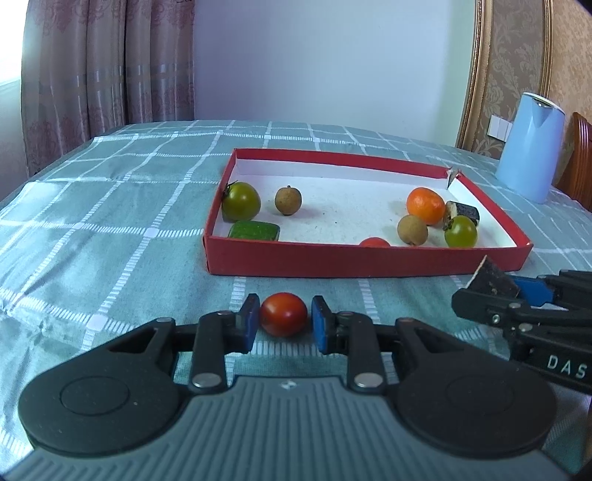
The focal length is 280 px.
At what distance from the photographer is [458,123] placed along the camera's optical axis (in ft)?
3.098

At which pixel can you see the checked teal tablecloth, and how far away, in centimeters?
[111, 222], 23.4 centimeters

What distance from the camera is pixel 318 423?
0.048 meters

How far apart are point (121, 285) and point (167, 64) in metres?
1.205

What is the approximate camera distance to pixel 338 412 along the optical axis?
51 millimetres

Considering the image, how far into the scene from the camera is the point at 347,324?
3.89 inches

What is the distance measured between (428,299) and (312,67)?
1112 millimetres

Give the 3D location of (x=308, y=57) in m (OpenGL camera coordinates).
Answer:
(0.083, 0.745, -0.984)

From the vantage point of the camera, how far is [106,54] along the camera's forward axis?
58.1 centimetres

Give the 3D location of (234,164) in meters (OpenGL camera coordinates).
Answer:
(-0.065, 0.084, -0.315)

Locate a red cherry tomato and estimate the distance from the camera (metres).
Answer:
(284,313), 0.139 metres

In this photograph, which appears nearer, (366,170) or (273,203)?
(273,203)

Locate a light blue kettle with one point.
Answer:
(529, 148)

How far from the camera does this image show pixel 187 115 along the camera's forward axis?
1.218m

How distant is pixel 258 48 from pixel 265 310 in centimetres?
121.4

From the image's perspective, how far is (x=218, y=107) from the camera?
1.190 metres

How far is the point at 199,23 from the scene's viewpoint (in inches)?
37.84

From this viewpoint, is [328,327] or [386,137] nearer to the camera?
[328,327]

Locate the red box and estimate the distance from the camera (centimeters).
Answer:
[333, 257], 18.4 centimeters

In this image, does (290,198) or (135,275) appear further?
(290,198)

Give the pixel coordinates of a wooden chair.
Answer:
(581, 159)

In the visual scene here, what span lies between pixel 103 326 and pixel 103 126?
2.747 feet
